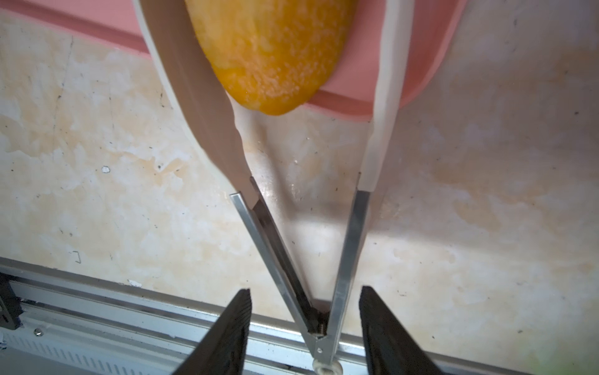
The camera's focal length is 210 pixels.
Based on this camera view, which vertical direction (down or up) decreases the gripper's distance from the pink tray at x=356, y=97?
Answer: up
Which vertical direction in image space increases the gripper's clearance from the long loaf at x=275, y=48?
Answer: down
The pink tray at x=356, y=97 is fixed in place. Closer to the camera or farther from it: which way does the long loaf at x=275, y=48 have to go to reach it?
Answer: farther
